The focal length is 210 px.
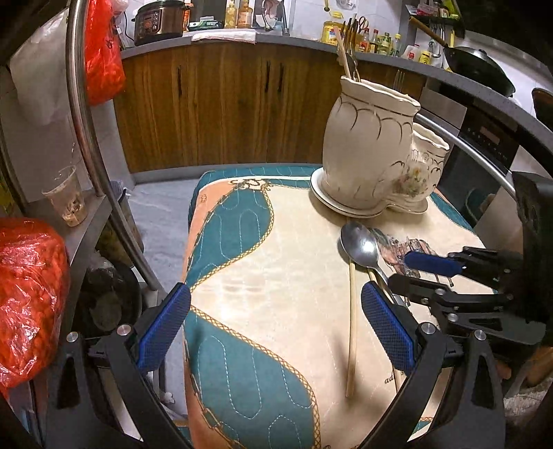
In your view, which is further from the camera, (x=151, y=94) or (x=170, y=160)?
(x=170, y=160)

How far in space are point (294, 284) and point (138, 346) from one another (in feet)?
0.451

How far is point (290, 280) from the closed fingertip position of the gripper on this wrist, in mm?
52

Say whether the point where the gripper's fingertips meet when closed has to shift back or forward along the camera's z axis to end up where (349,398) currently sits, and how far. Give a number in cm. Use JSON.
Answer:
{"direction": "back", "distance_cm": 2.2}

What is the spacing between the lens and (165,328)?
0.251 ft

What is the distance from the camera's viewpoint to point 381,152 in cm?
16.7

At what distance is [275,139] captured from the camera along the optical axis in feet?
3.467

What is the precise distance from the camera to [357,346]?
5.50 inches

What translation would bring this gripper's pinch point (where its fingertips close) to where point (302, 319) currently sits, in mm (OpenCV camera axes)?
(23, 38, 24)

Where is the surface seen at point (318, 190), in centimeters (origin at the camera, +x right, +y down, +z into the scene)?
(5.1, -4.2, 24.2)

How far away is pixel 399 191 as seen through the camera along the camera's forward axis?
0.740ft

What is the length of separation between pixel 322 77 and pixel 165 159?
92.0 cm

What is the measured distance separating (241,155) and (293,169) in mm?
864

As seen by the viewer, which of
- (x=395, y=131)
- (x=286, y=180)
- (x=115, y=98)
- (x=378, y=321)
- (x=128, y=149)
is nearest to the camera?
(x=378, y=321)

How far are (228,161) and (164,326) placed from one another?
3.679ft

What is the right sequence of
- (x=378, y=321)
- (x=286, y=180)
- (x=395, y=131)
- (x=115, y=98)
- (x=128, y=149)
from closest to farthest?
(x=378, y=321), (x=395, y=131), (x=286, y=180), (x=115, y=98), (x=128, y=149)

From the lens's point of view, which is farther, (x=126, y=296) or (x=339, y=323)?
(x=126, y=296)

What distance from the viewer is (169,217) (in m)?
0.931

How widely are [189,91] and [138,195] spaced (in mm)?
633

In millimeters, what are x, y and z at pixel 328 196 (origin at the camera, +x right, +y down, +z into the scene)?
(64, -35, 241)

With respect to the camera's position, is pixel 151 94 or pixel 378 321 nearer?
pixel 378 321

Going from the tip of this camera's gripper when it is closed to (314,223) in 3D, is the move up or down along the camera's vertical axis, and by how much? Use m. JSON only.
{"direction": "up", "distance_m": 0.039}

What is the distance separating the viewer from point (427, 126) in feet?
1.583

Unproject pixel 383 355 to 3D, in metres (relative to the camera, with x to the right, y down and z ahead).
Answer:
(0.089, 0.105, 0.132)

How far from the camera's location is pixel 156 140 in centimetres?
91.5

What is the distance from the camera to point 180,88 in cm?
75.8

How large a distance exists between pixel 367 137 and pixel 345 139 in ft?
0.075
